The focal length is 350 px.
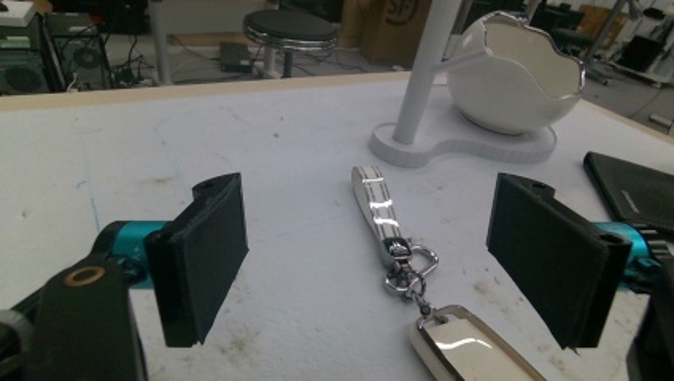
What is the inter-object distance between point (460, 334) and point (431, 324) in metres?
0.014

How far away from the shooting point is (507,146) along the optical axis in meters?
0.344

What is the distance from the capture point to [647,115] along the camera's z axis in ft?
8.858

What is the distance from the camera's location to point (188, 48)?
7.173 ft

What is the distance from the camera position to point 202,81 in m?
1.848

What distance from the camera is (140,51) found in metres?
1.869

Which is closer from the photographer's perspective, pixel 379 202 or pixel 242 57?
pixel 379 202

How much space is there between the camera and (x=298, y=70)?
7.170ft

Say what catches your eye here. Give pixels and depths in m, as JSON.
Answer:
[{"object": "key fob", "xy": [468, 350], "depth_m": 0.159}, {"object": "striped strap", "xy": [379, 207], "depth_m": 0.230}]

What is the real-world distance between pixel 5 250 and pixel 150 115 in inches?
6.30

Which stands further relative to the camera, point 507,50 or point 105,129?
point 507,50

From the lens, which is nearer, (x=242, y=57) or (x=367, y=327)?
(x=367, y=327)

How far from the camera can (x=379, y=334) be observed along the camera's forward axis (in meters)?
0.175

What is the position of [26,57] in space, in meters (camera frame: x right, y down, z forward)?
(-0.943, -0.403, 1.040)

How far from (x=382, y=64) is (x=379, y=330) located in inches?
102.98

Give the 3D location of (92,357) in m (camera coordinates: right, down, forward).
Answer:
(-0.032, 0.022, 0.045)

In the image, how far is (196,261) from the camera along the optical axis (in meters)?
0.071

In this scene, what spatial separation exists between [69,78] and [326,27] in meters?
0.974
